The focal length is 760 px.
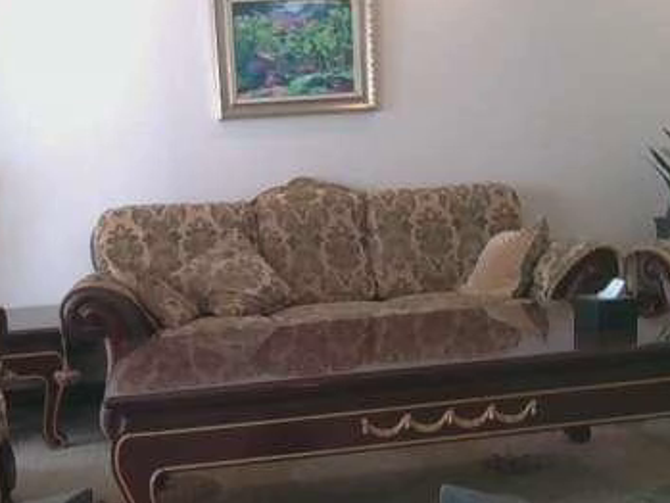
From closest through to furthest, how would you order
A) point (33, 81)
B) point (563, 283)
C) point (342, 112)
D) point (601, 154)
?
point (563, 283) → point (33, 81) → point (342, 112) → point (601, 154)

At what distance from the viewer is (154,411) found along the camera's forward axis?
173.9cm

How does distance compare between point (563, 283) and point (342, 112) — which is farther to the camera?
point (342, 112)

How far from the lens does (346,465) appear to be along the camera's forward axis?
261.7cm

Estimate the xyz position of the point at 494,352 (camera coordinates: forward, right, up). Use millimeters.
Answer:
(2005, 404, -264)

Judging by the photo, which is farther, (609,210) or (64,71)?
(609,210)

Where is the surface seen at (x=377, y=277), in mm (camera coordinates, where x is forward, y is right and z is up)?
(3696, 194, -131)

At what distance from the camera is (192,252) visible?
3.465 meters

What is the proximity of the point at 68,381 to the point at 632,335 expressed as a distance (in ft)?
6.543

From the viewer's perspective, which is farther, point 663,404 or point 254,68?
point 254,68

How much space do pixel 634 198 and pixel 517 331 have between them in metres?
2.358

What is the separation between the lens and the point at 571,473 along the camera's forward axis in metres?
2.504

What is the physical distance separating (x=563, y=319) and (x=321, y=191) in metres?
1.582

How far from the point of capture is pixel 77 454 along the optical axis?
9.307ft

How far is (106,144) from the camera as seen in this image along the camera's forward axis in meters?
3.688

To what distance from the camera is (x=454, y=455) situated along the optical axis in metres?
2.627

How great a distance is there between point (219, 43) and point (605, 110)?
2.048 m

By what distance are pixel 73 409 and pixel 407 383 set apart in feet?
7.210

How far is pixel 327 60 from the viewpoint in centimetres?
392.2

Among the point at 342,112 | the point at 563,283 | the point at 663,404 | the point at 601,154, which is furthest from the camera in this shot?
the point at 601,154

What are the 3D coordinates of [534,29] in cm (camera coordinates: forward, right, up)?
(417.4, 100.0, 111.9)

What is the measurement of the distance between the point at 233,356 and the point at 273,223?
155.3cm

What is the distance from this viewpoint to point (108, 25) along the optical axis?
144.43 inches
